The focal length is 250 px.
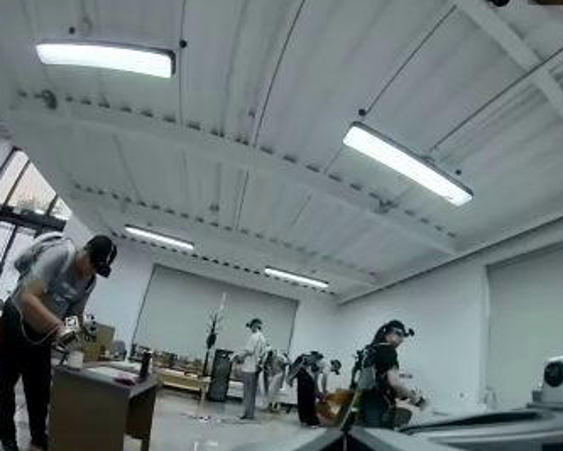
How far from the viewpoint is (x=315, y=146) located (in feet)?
7.734

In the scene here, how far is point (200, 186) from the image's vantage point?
3.316m

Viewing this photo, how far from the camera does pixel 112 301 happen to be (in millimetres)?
4728

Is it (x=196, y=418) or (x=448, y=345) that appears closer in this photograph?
(x=448, y=345)

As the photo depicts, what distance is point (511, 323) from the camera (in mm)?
1871

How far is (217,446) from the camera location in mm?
2031

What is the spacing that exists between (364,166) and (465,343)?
7.630ft

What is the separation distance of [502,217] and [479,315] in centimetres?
118.2

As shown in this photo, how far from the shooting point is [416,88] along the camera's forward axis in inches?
63.68

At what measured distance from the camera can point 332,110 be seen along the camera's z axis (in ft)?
6.570

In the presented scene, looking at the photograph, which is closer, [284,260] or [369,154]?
[369,154]

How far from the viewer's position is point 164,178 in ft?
10.775

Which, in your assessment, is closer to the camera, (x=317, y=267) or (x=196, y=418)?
(x=196, y=418)

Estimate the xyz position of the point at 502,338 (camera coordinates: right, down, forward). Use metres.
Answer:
(2.350, 1.072, 1.875)

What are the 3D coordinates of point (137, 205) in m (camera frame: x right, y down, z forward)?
(-2.234, -0.401, 4.020)

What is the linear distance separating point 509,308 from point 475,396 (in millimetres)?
1073

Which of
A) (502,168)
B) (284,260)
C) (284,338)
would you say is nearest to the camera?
(502,168)

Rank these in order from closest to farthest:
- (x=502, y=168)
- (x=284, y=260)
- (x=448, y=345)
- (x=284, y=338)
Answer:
(x=502, y=168) → (x=448, y=345) → (x=284, y=260) → (x=284, y=338)

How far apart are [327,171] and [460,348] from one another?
2549 millimetres

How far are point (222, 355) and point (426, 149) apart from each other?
463.3 centimetres

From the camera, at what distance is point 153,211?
402.8 cm

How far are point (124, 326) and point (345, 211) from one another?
4.683 m

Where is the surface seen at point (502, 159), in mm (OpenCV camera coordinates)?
(1795, -701, 1733)
